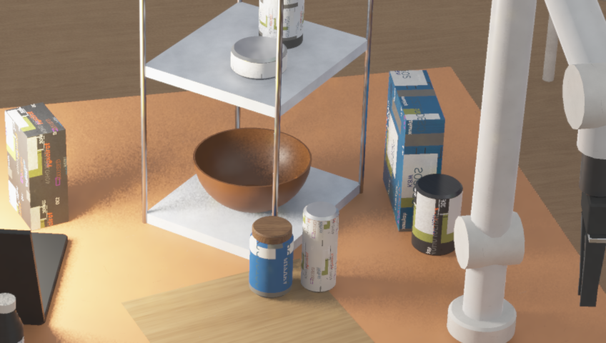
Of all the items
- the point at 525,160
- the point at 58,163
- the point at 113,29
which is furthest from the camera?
the point at 113,29

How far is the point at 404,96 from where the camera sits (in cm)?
310.7

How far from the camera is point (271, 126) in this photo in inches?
134.87

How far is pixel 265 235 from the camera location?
2.916 m

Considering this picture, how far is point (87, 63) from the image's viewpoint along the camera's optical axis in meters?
4.934

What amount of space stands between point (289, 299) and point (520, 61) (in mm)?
559

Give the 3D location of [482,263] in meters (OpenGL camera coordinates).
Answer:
(0.255, -0.130, -2.815)

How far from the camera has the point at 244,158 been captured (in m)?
3.232

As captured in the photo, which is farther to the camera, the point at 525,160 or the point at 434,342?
the point at 525,160

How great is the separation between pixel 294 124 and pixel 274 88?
0.483 metres

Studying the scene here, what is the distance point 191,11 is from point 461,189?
7.422 feet

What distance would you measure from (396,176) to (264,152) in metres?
0.230

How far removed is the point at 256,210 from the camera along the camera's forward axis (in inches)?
122.52

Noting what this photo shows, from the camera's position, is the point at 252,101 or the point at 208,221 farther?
the point at 208,221

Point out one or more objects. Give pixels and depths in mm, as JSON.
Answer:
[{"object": "bowl", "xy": [249, 168], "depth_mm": 3230}]

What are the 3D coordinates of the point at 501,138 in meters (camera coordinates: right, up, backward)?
(0.271, 0.045, -2.715)

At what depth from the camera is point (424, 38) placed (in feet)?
16.768

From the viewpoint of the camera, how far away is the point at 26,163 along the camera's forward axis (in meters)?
3.062
